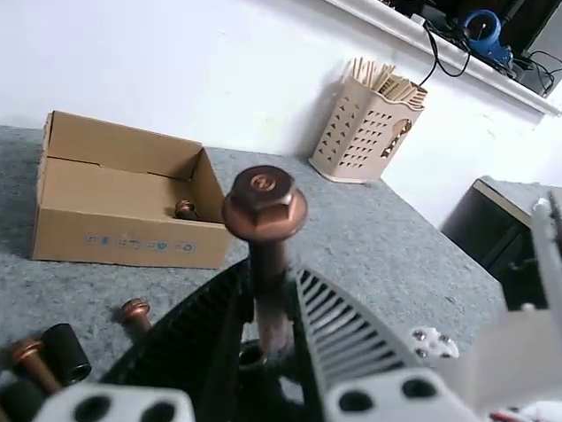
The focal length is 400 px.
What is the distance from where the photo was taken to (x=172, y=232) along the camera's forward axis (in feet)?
1.04

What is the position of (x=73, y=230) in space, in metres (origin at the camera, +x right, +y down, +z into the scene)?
(-0.147, 0.014, 0.285)

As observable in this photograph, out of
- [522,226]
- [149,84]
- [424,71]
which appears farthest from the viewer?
[522,226]

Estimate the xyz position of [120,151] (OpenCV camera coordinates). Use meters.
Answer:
(-0.165, -0.062, 0.413)

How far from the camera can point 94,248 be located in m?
0.30

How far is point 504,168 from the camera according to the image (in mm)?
1230

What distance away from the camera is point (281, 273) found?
0.11 m

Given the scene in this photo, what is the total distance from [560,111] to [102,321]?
1.27m

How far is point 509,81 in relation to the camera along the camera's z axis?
0.86 meters

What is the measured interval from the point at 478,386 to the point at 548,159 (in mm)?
1553

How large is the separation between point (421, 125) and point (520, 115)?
1.390 feet

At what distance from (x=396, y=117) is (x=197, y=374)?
61.8 cm

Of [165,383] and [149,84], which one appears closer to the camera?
[165,383]

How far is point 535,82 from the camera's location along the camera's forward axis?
1.00 meters

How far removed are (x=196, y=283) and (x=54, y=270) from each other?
0.348 feet

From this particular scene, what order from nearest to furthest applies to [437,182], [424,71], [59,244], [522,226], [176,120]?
[59,244]
[176,120]
[424,71]
[437,182]
[522,226]

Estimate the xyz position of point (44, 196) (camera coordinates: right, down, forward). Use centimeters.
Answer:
(-20.3, -1.3, 34.5)

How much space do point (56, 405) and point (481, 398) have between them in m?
0.12

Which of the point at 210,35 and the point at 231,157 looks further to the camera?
the point at 231,157

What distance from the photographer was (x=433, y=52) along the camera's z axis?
64.9 cm

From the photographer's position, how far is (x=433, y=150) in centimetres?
91.7

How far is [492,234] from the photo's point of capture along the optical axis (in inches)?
48.29
